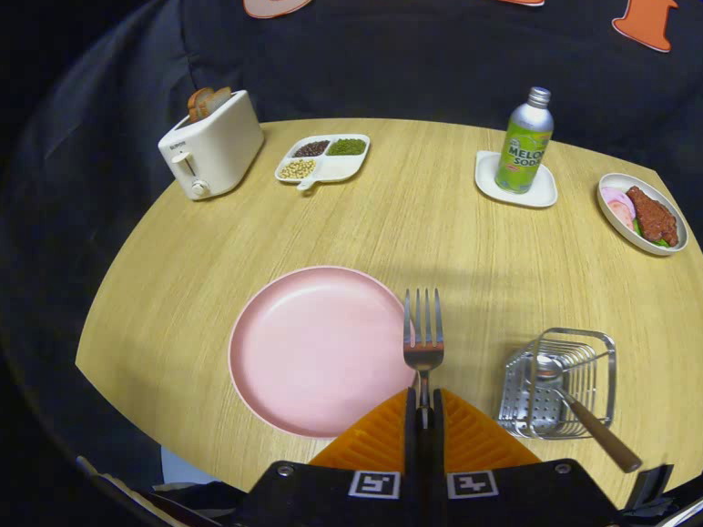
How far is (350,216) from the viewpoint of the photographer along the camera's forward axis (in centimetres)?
42.0

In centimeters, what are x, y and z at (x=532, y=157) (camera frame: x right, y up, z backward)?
(23.1, 17.0, -32.1)

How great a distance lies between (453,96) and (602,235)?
1.608ft

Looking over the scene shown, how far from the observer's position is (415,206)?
412 millimetres

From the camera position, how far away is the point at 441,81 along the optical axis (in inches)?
21.20

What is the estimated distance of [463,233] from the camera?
1.202ft

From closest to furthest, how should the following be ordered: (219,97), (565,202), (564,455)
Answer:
(564,455) → (565,202) → (219,97)

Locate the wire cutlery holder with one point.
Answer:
(559, 380)

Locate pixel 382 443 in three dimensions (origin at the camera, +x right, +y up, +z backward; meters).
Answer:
(0.007, -0.075, -0.090)

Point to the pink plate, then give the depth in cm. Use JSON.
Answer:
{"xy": [309, 353], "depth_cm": 30.2}

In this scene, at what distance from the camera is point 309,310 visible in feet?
1.087

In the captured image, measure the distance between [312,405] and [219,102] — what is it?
0.558 meters

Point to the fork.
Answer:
(427,344)

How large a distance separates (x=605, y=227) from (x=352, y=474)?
18.82 inches

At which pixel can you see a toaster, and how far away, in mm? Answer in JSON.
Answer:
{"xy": [211, 152], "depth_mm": 424}

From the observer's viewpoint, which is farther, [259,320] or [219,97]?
[219,97]

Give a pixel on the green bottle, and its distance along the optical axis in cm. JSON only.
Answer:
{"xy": [524, 143], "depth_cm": 30.8}

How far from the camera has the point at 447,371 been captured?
26.4 cm

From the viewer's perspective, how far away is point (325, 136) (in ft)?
1.805

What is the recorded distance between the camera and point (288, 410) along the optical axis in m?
0.262

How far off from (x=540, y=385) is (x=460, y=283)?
0.159m

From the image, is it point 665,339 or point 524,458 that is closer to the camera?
point 524,458
